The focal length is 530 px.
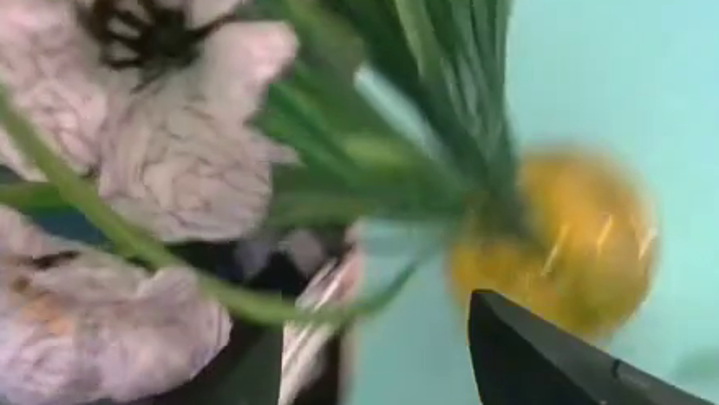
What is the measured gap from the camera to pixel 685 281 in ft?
0.751

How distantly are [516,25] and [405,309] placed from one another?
0.168 metres

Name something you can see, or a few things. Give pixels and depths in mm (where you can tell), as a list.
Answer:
- small yellow vase [554, 241]: 177 mm
- green stem [289, 310]

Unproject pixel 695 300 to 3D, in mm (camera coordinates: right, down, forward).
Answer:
(139, 41, 225)

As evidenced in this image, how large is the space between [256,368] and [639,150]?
230 millimetres

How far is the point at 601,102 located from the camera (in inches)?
10.42

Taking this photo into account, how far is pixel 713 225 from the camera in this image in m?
0.228

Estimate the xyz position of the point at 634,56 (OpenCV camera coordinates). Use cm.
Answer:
(13.1, -6.9, 26.1)

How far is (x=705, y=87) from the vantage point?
0.794ft

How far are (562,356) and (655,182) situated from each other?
20.0cm

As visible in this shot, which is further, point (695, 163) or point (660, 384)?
point (695, 163)

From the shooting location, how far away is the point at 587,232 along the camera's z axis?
0.177 m

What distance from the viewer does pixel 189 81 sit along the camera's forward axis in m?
0.085

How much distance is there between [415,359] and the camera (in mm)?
287

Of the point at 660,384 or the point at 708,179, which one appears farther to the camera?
the point at 708,179

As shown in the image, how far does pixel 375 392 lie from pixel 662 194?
17.4 centimetres

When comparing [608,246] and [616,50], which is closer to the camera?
[608,246]

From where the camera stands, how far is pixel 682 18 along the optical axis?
253 millimetres
